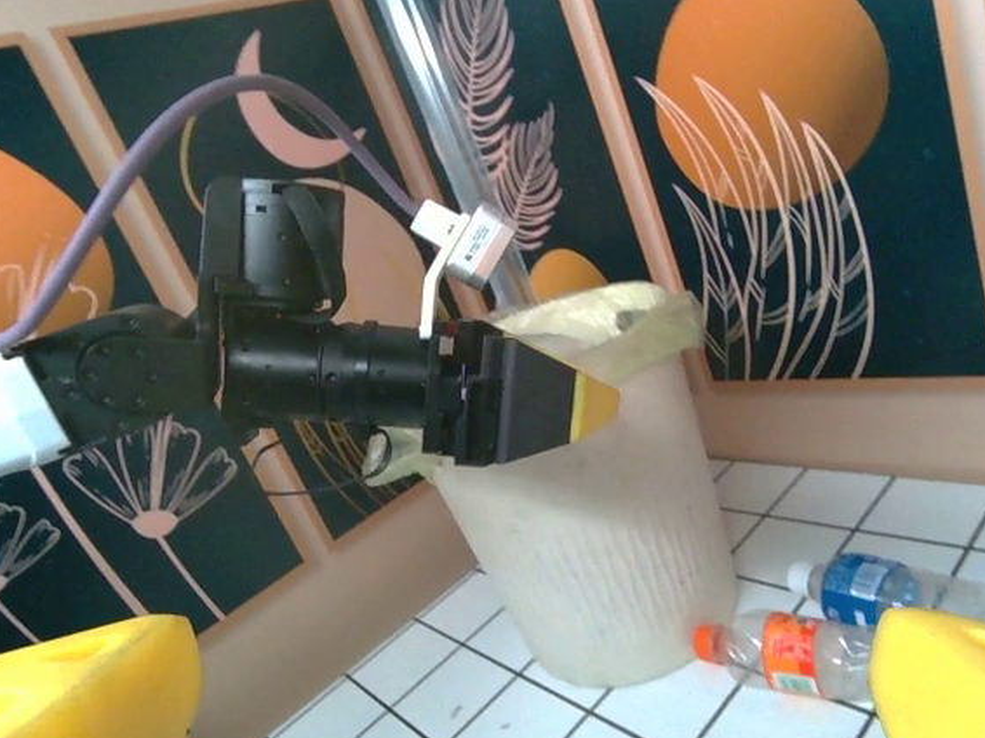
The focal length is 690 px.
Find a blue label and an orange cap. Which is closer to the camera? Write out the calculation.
Blue label: at (850, 592), depth ≈ 52.2 cm
Orange cap: at (705, 636), depth ≈ 57.8 cm
Compare the depths: 52.2 < 57.8
Answer: blue label
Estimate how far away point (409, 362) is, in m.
0.358
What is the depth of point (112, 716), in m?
0.075
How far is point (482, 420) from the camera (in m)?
0.332
